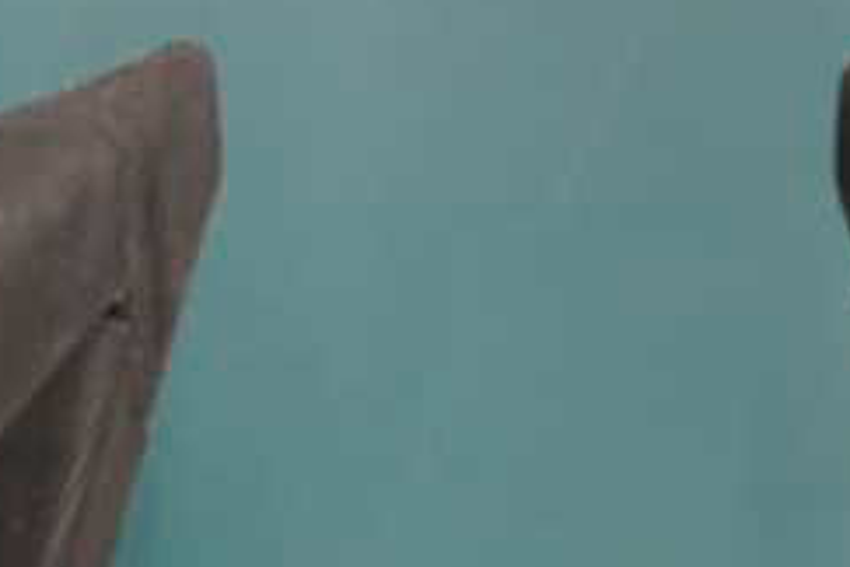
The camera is 25.1cm above the tabletop.
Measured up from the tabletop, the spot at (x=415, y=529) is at 0.0cm.
